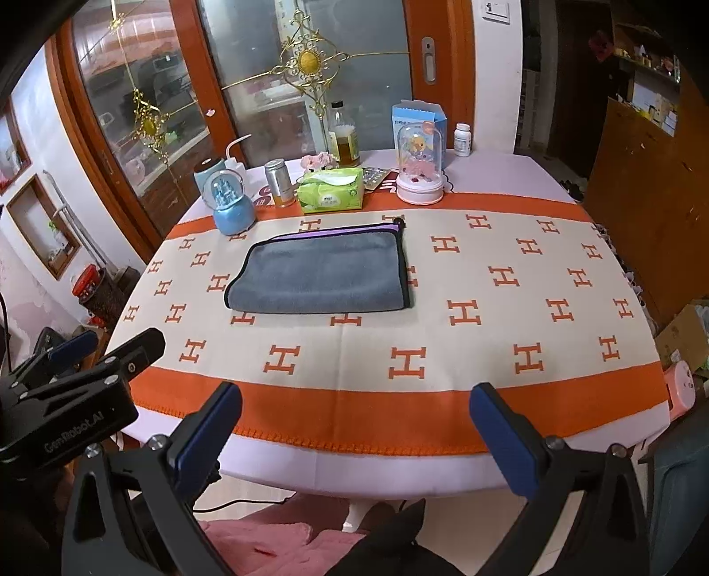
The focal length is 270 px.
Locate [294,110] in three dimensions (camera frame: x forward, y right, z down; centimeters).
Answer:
(70.5, -19.9, -63.4)

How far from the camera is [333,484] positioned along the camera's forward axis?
0.263 metres

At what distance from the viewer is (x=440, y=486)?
0.245 m

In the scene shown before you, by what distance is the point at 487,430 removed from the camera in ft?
0.308

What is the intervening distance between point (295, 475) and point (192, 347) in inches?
10.96

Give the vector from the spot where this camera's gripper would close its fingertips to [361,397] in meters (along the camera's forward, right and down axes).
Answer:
(0.196, 0.007, 0.079)

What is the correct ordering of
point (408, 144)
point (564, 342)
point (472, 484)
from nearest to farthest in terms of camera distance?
point (472, 484)
point (564, 342)
point (408, 144)

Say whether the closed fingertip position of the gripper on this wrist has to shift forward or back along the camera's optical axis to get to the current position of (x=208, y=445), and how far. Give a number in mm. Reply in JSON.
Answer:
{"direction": "back", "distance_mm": 50}

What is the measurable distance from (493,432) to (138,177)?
59.04 inches

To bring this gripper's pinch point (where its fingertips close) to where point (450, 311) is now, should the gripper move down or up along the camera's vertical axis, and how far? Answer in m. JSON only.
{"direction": "up", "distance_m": 0.026}

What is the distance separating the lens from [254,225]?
0.584 metres

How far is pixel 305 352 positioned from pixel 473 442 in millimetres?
252

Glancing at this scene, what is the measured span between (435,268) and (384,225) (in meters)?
0.133

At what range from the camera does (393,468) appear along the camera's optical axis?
26.7cm

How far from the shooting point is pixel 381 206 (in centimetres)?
55.8

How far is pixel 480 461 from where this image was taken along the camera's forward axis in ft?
0.829

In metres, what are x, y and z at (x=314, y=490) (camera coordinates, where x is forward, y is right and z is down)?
(0.261, -0.048, 0.218)

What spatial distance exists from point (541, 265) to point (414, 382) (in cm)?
32.8

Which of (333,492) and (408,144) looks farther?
(408,144)

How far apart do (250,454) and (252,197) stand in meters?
0.650

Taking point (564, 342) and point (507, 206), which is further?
point (507, 206)

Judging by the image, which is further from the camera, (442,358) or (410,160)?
(410,160)

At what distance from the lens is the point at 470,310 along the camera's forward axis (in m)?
0.378

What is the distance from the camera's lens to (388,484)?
0.256 metres

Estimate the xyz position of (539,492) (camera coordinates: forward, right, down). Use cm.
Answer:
(5.1, 5.4, 5.5)

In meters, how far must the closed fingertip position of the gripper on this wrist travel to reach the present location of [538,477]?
0.093

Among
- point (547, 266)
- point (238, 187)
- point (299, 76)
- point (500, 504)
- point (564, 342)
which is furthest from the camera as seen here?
point (500, 504)
